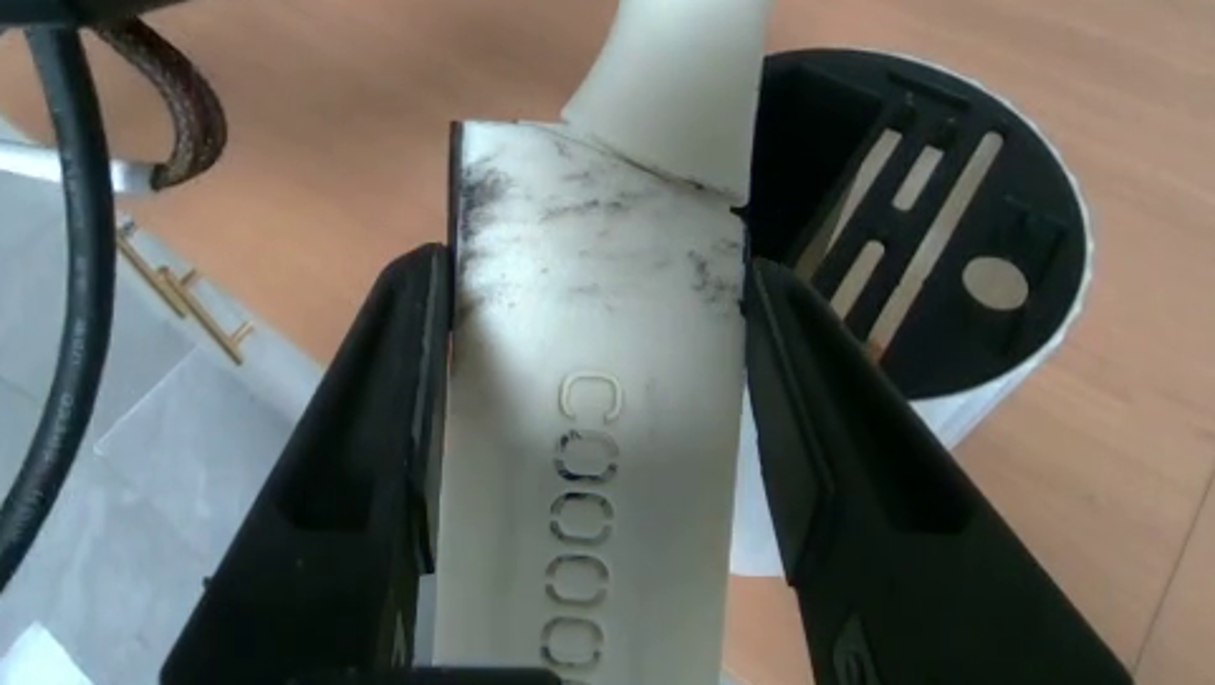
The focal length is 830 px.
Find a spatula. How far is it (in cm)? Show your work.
Position in the image: (602, 430)
Edges: (456, 269), (740, 300)
Span in the image = sqrt((740 - 456)**2 + (300 - 269)**2) = 286 px
Physical span ~ 4.4 cm
Distance from the camera = focal length * physical span / span in the image = 830 * 4.4 / 286 = 12.8 cm
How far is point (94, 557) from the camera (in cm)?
122.2
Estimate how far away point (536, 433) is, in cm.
12.4
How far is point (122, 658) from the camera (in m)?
1.151
